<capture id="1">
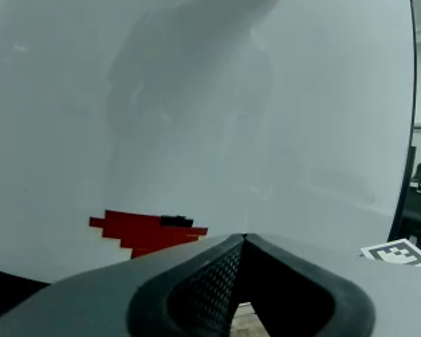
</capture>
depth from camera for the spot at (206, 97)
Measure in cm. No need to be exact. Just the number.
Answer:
19
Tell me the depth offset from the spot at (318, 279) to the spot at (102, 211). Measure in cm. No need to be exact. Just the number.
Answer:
13
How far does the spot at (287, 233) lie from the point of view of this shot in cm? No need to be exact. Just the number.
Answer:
28
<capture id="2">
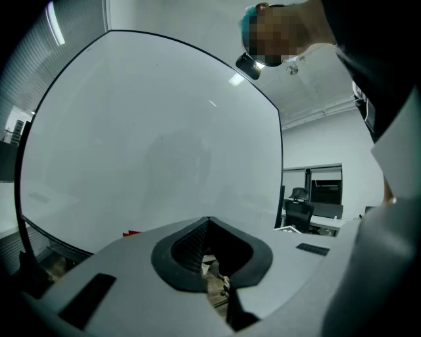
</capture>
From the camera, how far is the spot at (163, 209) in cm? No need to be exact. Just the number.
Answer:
20
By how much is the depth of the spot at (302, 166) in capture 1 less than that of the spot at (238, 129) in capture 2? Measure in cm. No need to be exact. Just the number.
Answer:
7
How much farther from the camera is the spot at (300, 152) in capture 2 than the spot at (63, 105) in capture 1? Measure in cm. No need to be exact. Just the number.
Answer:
177
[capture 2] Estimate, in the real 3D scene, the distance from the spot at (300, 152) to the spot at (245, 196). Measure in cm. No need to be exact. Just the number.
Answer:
269
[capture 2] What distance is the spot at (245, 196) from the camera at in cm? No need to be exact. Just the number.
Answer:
32
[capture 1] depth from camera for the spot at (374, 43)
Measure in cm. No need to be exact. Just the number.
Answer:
26
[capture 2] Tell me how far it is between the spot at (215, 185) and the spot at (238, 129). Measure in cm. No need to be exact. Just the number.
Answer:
21
